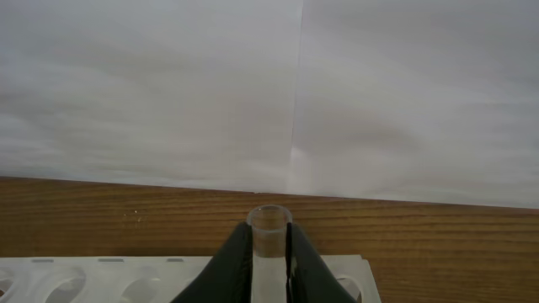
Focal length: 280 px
[INFO] range to the white perforated plastic rack @ column 94, row 279 from gripper tips (millimetres): 80
